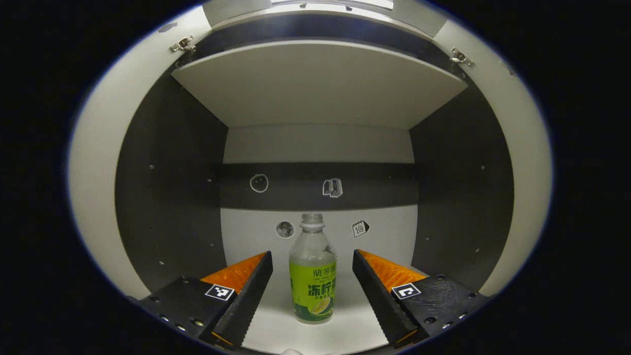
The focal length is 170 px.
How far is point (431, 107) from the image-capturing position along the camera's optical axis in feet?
0.812

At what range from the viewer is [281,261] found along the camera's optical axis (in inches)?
12.00

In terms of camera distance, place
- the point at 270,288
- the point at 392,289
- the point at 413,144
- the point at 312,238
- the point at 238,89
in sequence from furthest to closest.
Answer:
the point at 413,144, the point at 270,288, the point at 238,89, the point at 312,238, the point at 392,289

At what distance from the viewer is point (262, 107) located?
27.8 centimetres

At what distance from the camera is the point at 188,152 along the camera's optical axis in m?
0.206

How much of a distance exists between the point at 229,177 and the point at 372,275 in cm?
33.5

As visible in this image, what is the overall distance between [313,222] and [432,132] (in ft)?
1.079

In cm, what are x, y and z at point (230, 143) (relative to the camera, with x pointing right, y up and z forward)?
(-19.8, 9.3, 33.9)

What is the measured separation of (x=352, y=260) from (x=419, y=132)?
1.239 feet

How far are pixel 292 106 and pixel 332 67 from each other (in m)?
0.127

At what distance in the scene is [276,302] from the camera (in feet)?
0.933

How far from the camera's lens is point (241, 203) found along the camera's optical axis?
317mm

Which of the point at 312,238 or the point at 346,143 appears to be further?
the point at 346,143

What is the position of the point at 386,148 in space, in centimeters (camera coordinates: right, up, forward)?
(17.2, 7.9, 36.0)

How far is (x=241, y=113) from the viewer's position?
0.958ft

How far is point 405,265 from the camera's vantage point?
32.0cm

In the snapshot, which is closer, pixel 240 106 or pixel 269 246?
pixel 240 106

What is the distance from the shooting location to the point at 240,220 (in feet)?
1.023

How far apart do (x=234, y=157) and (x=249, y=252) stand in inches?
9.58

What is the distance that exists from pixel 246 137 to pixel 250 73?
191mm

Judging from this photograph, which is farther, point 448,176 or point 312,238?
point 448,176

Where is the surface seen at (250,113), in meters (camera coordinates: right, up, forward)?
(-0.133, 0.151, 0.296)

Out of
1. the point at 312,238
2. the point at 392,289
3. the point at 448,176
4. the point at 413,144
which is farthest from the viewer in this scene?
the point at 413,144
